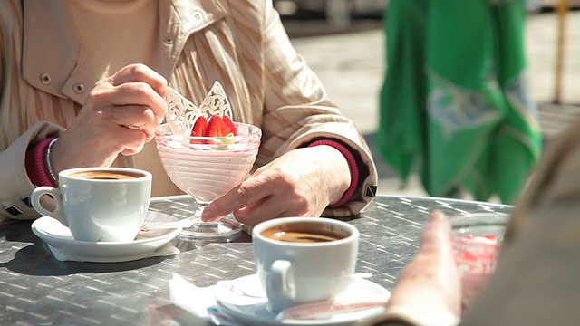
(1) How wide does the white coffee cup seen at (99, 202) measure?
Solution: Roughly 7 centimeters.
(2) Could you tell me whether the glass dessert bowl seen at (208, 170) would fit into a gap 20 centimeters wide?
Solution: yes
(3) Longest side of the white coffee cup seen at (99, 202) — how long?
Solution: 12 centimeters end to end.
(4) The white saucer seen at (102, 249), length end to end?
Solution: Approximately 14 centimeters.
